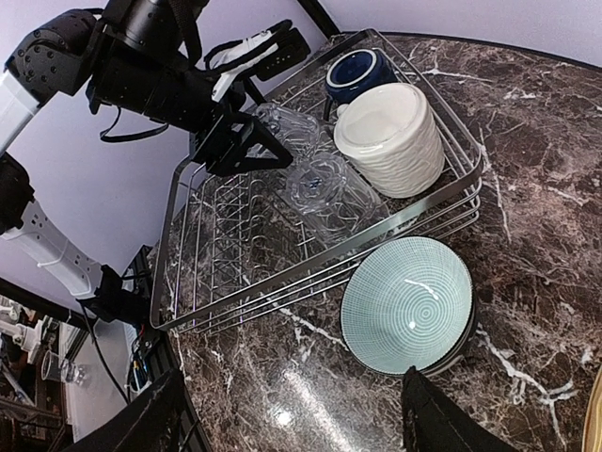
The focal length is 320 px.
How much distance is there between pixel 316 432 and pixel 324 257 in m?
0.192

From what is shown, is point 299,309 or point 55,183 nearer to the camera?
point 299,309

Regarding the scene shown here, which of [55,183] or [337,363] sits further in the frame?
[55,183]

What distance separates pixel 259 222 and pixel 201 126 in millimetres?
244

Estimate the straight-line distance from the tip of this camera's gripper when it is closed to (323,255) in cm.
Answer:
16.6

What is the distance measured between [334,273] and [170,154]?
1.653 ft

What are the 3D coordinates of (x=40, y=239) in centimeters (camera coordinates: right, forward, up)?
(-36.3, 36.8, -1.9)

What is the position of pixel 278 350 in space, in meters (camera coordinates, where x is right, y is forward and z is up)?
(-0.016, 0.371, -0.150)

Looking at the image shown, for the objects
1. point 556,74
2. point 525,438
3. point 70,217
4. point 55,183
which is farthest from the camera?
point 70,217

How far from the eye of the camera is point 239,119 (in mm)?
270

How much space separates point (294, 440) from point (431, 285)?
220 millimetres

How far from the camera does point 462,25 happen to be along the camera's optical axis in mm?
418

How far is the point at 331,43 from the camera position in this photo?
0.662 metres

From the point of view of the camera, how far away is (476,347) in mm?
241

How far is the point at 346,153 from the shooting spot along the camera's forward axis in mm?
298

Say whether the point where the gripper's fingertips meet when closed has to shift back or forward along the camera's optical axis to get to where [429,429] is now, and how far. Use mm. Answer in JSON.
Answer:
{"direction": "back", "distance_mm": 23}

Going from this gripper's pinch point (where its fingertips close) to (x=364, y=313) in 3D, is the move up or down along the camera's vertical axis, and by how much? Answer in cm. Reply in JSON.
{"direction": "down", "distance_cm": 2.3}

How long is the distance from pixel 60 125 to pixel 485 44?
31.46 inches

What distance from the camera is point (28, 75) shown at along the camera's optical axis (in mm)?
185

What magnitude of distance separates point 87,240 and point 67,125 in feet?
0.907

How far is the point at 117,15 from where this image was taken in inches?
7.33

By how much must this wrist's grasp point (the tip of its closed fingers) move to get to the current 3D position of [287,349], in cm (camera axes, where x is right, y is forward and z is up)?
(-0.6, 26.9, -9.3)

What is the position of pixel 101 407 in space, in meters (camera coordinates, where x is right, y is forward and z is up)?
(-0.426, 0.555, -0.402)

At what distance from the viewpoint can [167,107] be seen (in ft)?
0.836

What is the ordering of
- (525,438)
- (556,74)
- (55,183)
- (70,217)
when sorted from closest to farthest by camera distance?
(525,438), (556,74), (55,183), (70,217)

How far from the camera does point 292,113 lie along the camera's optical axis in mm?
330
